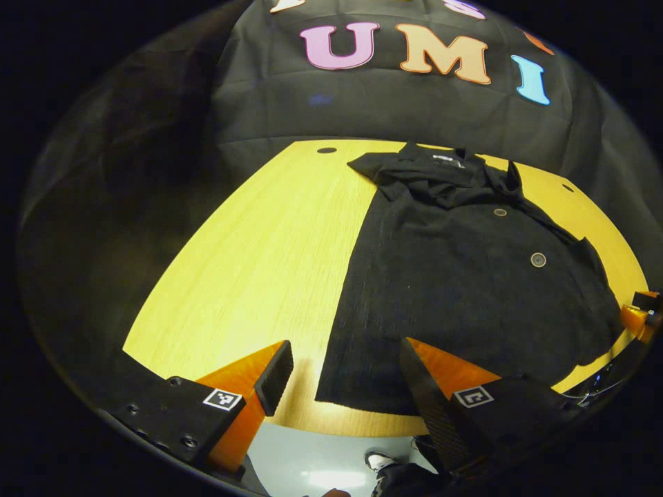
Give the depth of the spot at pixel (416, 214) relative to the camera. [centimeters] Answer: 26.5 cm
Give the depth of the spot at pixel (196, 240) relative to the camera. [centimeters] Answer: 27.5 cm
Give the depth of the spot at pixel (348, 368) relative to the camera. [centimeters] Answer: 13.9 cm
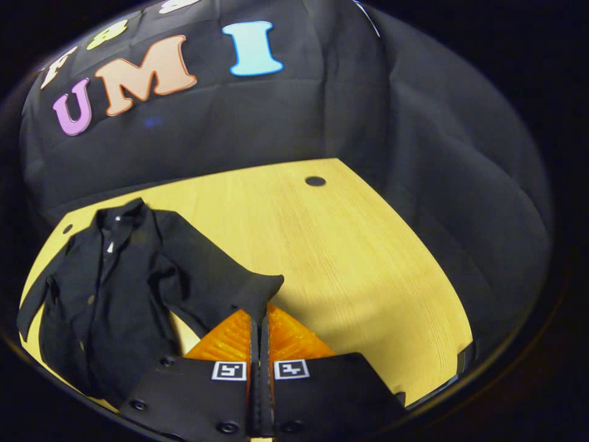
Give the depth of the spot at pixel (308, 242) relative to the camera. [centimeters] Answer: 30.1 cm
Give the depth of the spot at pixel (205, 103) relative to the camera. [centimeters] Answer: 37.2 cm
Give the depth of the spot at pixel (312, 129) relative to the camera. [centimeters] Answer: 47.9 cm
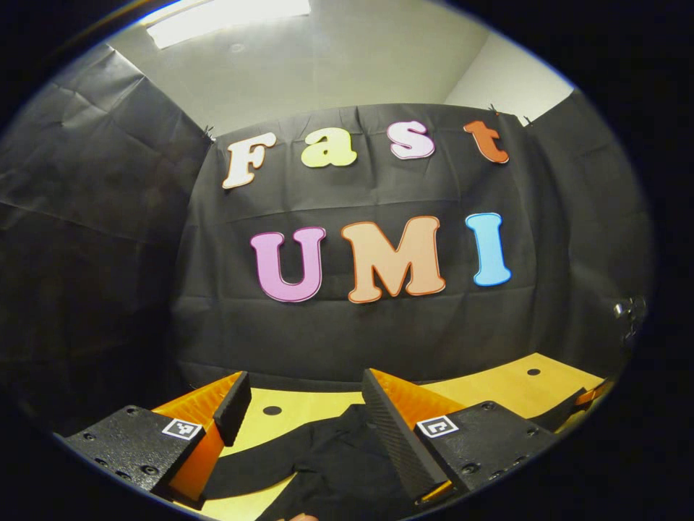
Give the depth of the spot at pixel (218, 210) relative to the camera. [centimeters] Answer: 88.3 cm
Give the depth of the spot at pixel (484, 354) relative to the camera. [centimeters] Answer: 66.1 cm
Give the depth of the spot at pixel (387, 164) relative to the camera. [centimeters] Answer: 78.2 cm
